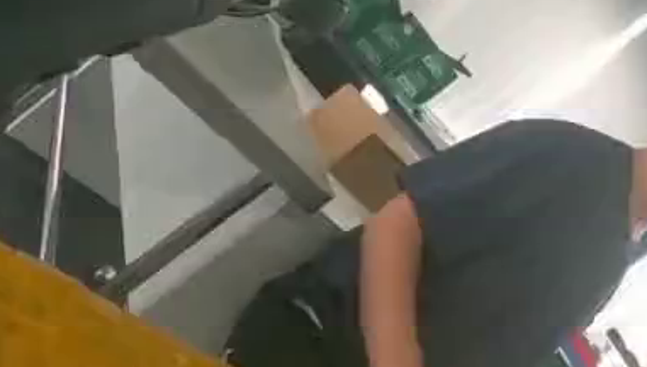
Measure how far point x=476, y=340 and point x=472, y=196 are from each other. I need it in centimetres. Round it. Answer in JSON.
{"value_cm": 22}
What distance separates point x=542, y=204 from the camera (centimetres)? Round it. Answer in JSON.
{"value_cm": 102}
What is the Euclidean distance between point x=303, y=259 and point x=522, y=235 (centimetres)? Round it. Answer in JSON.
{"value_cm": 38}
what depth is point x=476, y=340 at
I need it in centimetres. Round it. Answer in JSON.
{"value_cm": 105}
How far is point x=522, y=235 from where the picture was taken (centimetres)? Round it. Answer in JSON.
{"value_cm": 102}
